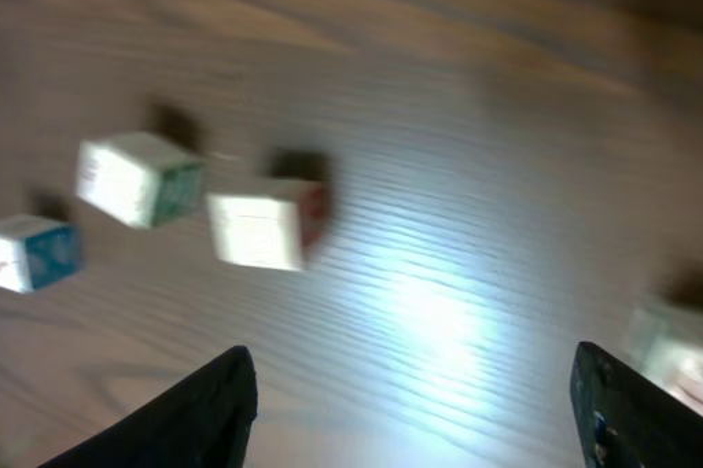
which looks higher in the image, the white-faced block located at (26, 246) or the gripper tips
In the image, the white-faced block located at (26, 246) appears higher than the gripper tips.

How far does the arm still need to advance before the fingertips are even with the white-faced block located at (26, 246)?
Estimated 122 mm.

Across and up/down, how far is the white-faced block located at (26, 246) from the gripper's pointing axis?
Move the gripper 190 mm left and 33 mm down.

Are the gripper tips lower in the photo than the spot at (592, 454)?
No.

